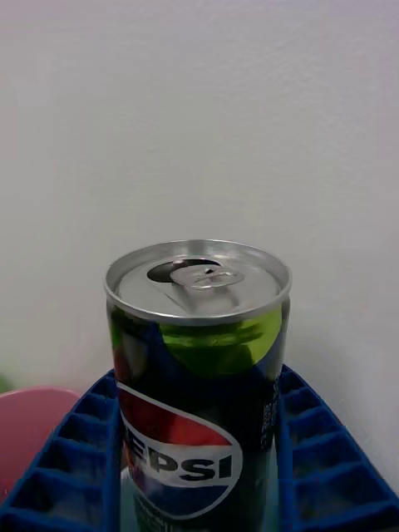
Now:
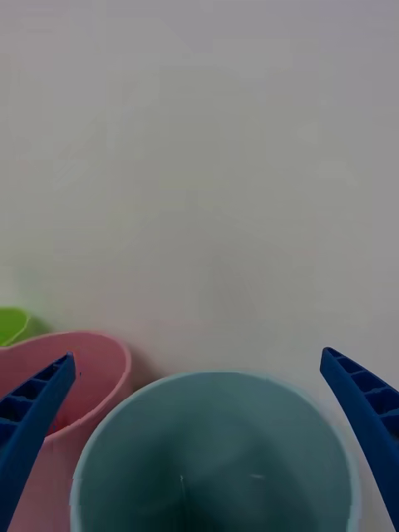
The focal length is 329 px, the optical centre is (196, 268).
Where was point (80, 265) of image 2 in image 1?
[31, 306]
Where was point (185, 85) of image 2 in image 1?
[140, 72]
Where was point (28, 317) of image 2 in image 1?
out of view
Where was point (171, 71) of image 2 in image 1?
[119, 55]
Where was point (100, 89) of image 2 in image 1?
[29, 85]
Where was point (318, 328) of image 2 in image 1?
[337, 373]
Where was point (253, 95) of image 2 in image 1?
[231, 79]
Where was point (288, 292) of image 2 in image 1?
[295, 330]
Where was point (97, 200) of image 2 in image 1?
[43, 228]
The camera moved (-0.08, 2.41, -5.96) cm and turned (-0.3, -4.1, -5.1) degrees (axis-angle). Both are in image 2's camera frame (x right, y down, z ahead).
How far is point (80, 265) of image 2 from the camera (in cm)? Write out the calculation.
Same point in image 1: (31, 306)
Lens distortion: small
With the camera's turn undone = (31, 306) rotated by (0.3, 4.1, 5.1) degrees = (57, 290)
Disparity in y = 290 - 265 = 25 px
Pixels from centre = 290 - 268 = 22 px
Depth = (focal length * move down - pixels from centre * move ahead) / disparity = (329 * 2.41 - 22 * (-5.96)) / 25 = (792.89 - (-131.12)) / 25 = 924.01 / 25 = 37.0 cm
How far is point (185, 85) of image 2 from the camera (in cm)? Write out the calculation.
Same point in image 1: (140, 72)
Lens distortion: small
With the camera's turn undone = (140, 72) rotated by (0.3, 4.1, 5.1) degrees = (181, 68)
Disparity in y = 68 - 85 = -17 px
Pixels from centre = 68 - 268 = -200 px
Depth = (focal length * move down - pixels from centre * move ahead) / disparity = (329 * 2.41 - (-200) * (-5.96)) / (-17) = (792.89 - 1192) / (-17) = -399.11 / (-17) = 23.5 cm
